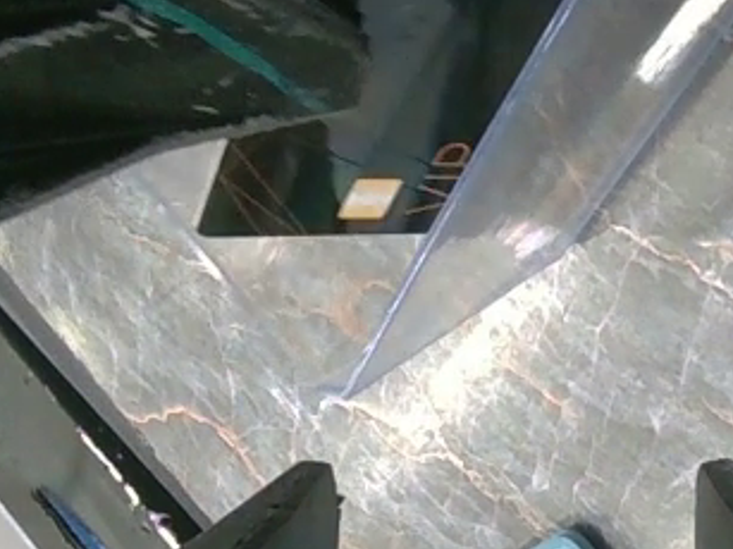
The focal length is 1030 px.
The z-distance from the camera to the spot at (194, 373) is 33 centimeters.
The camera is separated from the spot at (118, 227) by 33 centimeters.
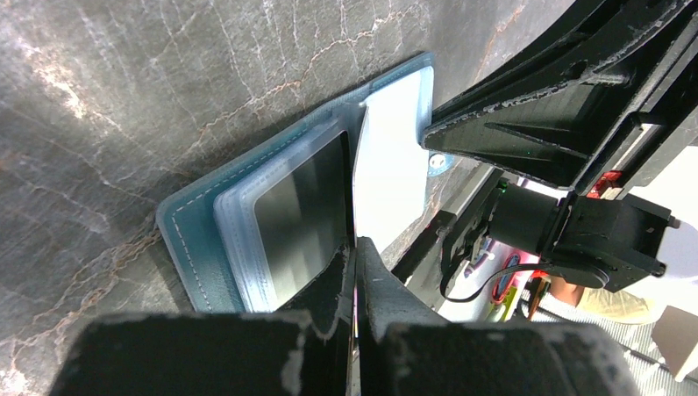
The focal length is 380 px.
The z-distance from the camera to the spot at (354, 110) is 15 centimeters.
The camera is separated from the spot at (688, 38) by 13 centimeters.
